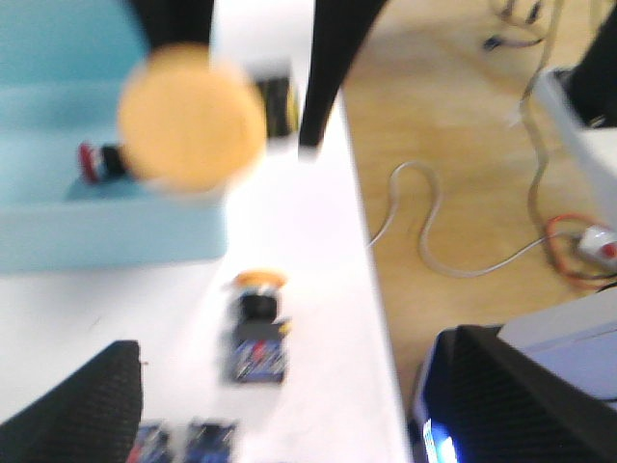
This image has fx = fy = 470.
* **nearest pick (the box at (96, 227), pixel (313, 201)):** The box at (96, 227).
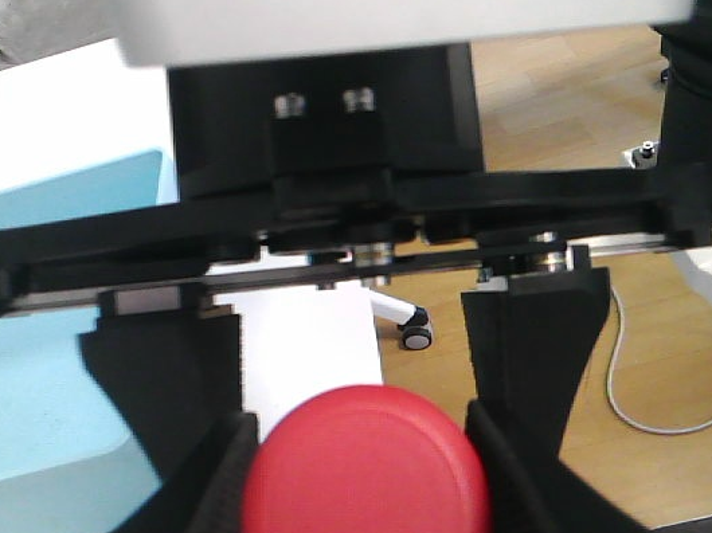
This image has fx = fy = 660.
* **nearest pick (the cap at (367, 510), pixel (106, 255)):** The cap at (367, 510).
